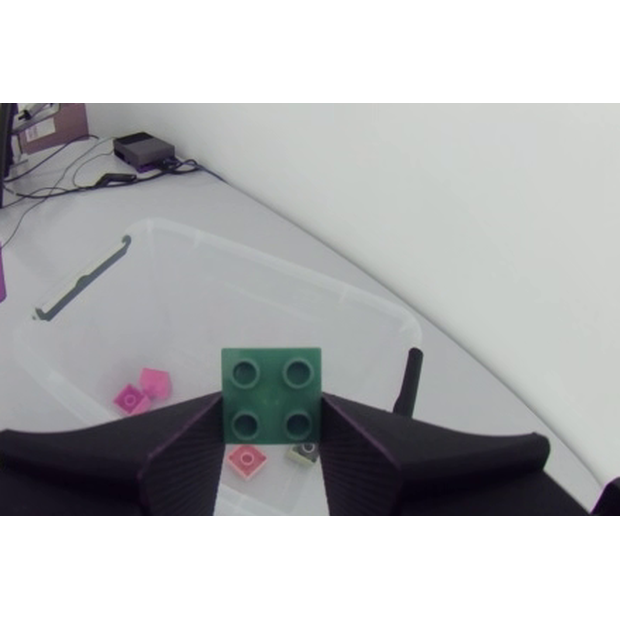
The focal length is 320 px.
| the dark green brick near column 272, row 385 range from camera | 97 mm |
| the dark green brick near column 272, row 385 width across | 30 mm |
